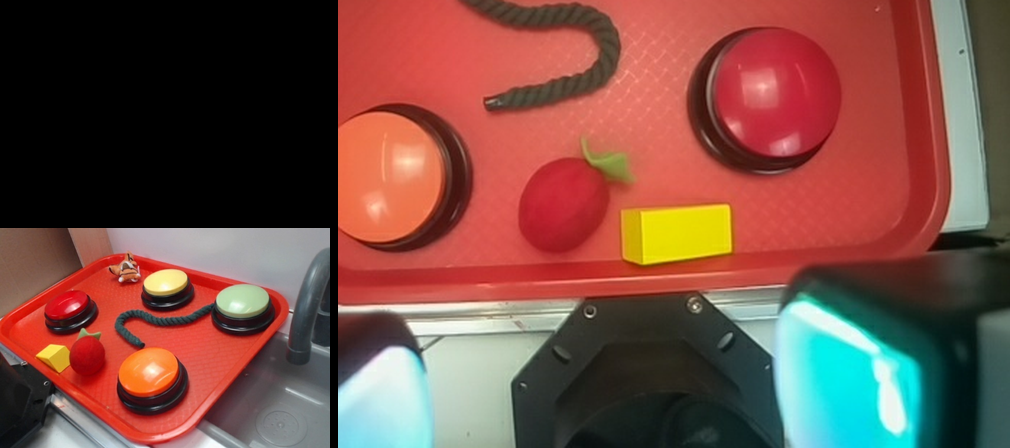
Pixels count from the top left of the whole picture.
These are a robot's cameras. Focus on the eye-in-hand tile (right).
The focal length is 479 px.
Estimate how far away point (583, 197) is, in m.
0.259
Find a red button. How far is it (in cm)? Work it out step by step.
Location: (773, 92)
Opposite edges: (763, 28), (785, 166)
Size in the image = √((785 - 763)² + (166 - 28)²) = 140 px
Real size ≈ 7.9 cm
Depth = focal length · real size / size in the image = 479 · 7.9 / 140 = 27.0 cm
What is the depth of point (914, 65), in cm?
28.6
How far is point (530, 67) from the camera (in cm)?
29.1
